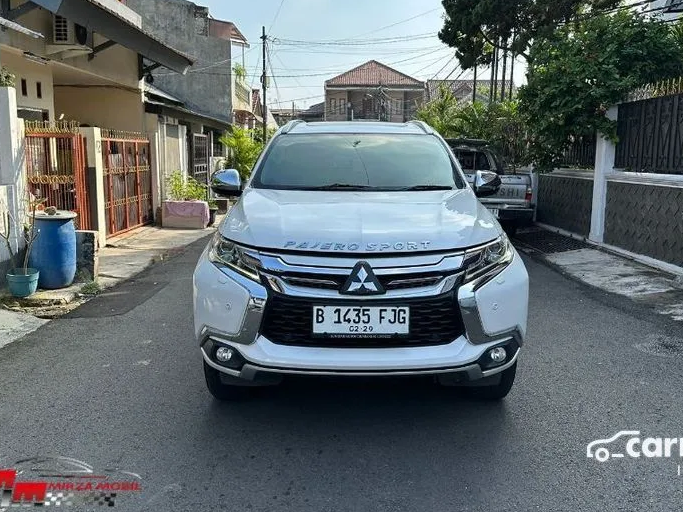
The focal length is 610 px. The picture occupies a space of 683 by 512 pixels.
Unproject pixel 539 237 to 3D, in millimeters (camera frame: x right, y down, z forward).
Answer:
(3761, -354, 11452)

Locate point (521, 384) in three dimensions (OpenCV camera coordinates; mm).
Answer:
(1230, 876, 4152)

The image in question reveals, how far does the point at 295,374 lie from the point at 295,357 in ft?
0.32

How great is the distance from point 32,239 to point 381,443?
5520mm

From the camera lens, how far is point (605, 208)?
31.9 feet

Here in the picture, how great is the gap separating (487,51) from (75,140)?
15.2 metres

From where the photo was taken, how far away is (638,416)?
3.65m

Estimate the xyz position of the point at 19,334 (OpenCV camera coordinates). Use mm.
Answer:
(-2911, 707, 5557)

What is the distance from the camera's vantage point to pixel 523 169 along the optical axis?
1418 centimetres

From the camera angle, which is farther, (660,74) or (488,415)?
(660,74)

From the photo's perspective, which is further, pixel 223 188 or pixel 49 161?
pixel 49 161

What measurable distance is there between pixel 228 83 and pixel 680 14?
19.0 metres

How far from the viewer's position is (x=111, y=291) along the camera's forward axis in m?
7.50

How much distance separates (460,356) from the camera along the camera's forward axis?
10.3 feet

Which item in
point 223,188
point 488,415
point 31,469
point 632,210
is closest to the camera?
point 31,469

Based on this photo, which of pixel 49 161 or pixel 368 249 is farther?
pixel 49 161

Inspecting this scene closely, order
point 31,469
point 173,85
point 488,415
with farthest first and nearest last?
point 173,85
point 488,415
point 31,469

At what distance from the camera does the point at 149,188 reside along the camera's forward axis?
14.0 meters

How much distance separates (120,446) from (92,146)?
8.01 meters

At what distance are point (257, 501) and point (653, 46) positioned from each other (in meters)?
9.43

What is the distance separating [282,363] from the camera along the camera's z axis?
3.10m

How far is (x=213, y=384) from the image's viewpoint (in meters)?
3.75

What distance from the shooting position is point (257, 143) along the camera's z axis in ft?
69.7
